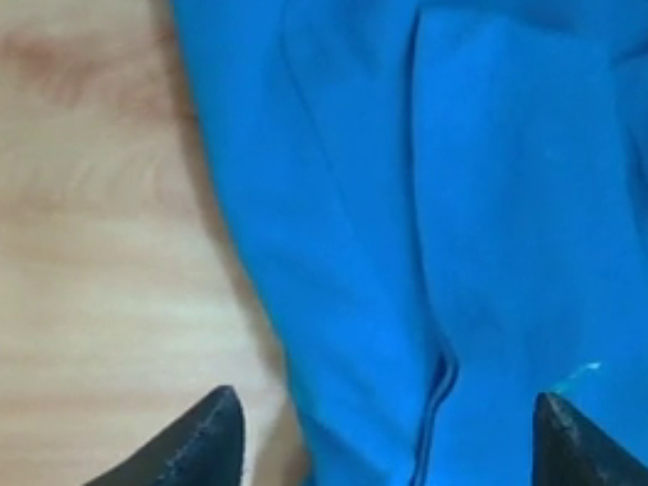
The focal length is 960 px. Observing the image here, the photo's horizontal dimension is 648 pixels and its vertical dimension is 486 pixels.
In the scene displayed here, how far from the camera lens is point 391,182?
25.7 centimetres

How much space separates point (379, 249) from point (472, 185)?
1.25 inches

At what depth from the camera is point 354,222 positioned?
252 mm

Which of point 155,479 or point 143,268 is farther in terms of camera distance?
point 143,268

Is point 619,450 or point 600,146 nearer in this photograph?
point 619,450

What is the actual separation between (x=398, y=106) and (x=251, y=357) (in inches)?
3.08

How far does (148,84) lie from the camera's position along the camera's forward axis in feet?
0.796

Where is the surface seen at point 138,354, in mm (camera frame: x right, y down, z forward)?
(-48, 29, 251)

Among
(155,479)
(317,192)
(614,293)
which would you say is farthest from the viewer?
(614,293)

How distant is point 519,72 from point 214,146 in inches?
3.24

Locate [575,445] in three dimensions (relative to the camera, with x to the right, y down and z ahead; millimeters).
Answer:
(31, 25, 116)

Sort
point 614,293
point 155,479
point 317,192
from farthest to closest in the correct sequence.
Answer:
point 614,293
point 317,192
point 155,479

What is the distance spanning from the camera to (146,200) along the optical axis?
247mm

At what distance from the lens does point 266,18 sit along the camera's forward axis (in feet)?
0.757

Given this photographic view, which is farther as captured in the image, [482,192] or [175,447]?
[482,192]

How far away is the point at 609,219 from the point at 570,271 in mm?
18

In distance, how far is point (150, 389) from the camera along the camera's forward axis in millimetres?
254

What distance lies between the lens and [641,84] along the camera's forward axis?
0.916 feet

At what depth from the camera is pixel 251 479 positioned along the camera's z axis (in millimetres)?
268

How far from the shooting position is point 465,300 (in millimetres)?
270

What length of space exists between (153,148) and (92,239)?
0.027 metres

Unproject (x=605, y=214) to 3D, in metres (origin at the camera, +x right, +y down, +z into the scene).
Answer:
(0.078, -0.008, 0.261)

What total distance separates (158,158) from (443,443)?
0.364 feet
